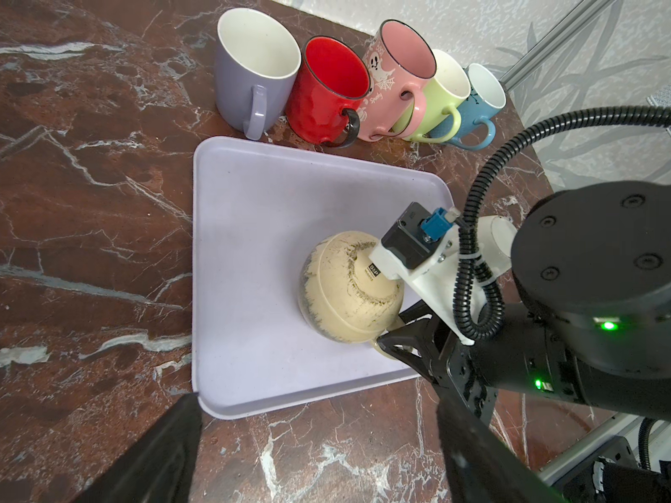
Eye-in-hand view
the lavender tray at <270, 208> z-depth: 32.4 centimetres
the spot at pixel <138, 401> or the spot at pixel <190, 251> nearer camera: The spot at pixel <138, 401>
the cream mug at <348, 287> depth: 23.9 centimetres
